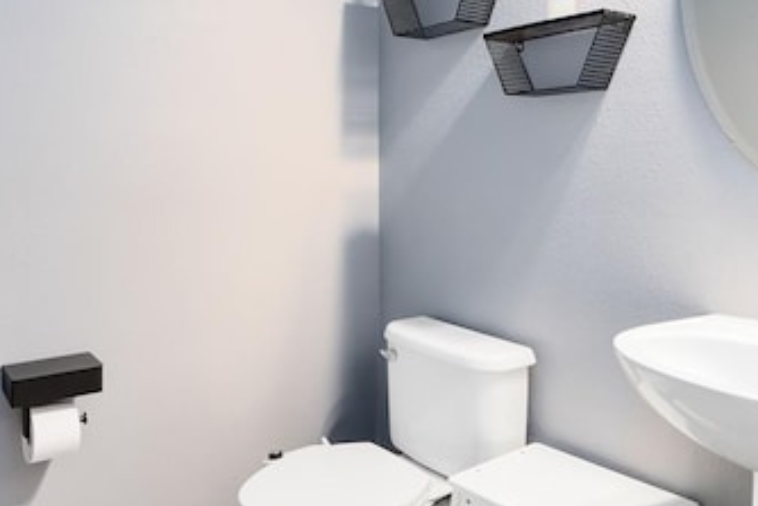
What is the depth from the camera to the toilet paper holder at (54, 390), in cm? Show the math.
Opposite edges: (9, 405), (98, 358)
Physical span across the view ~ 23.0 cm
Span in the image = sqrt((98 - 9)**2 + (405 - 358)**2) = 101 px
Focal length ~ 660 px
Depth = focal length * physical span / span in the image = 660 * 23.0 / 101 = 150.3 cm
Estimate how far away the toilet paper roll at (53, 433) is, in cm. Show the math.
Opposite edges: (53, 404), (53, 460)
Physical span across the view ~ 12.6 cm
Span in the image = 460 - 404 = 56 px
Depth = focal length * physical span / span in the image = 660 * 12.6 / 56 = 148.5 cm
